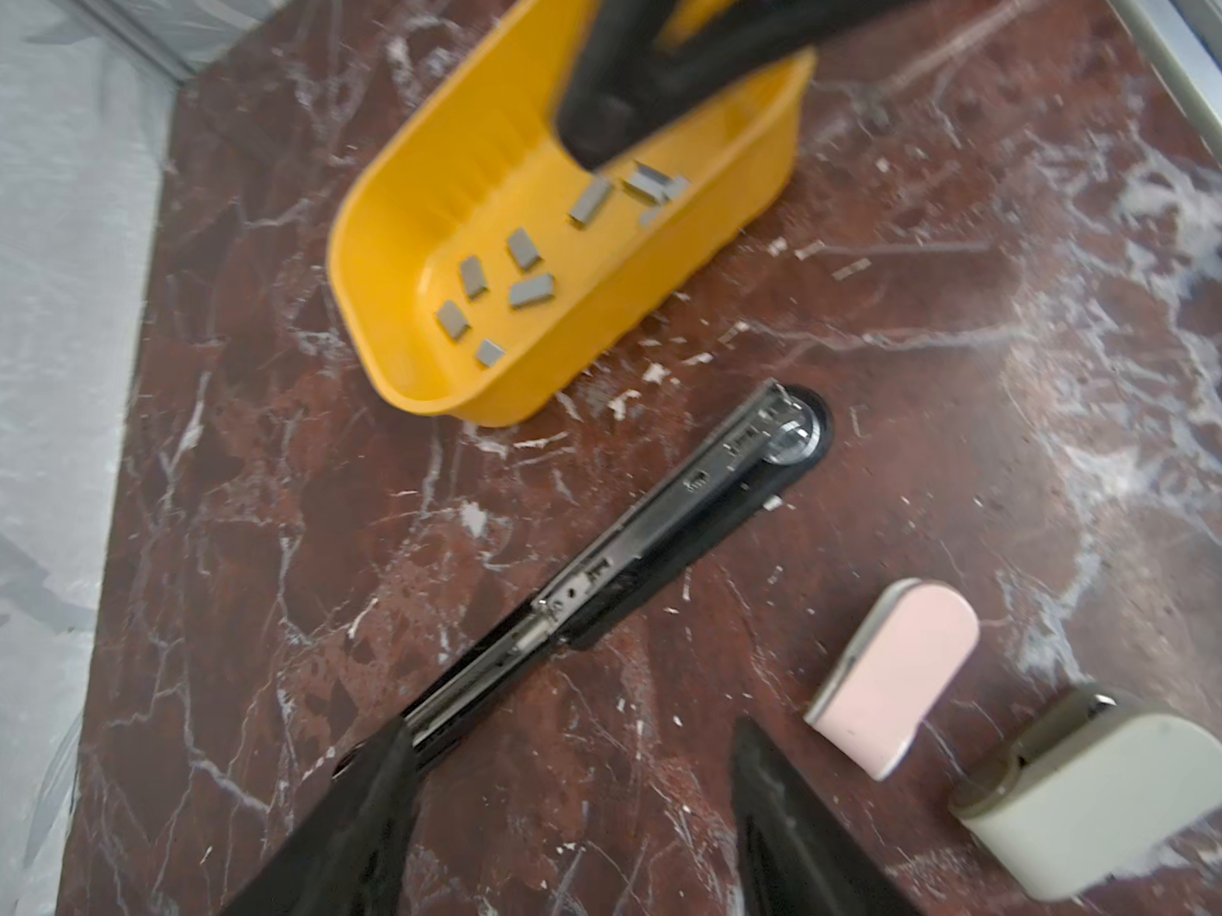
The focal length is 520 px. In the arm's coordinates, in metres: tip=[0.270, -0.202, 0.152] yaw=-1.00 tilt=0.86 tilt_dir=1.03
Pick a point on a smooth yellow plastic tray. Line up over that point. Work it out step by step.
Smooth yellow plastic tray: at (473, 174)
Spot straight below the gripper: (728, 668)
Gap right in the picture ≈ -0.126 m
Gap up in the picture ≈ 0.266 m
Picture right, in the arm's axes = (cos(yaw), sin(yaw)) = (cos(-1.00), sin(-1.00)) = (0.540, -0.841)
Picture up, in the arm's axes = (-sin(yaw), cos(yaw)) = (0.841, 0.540)
Move = gap right × picture right + gap up × picture up = -0.126 × (0.540, -0.841) + 0.266 × (0.841, 0.540) = (0.156, 0.250) m
Goal = tip + move = (0.270, -0.202) + (0.156, 0.250) = (0.426, 0.048) m
Distance to move = √(0.156² + 0.250²) = 0.295 m
Lined up before moving (within 0.02 m)? 0.295 ≥ 0.02, so no
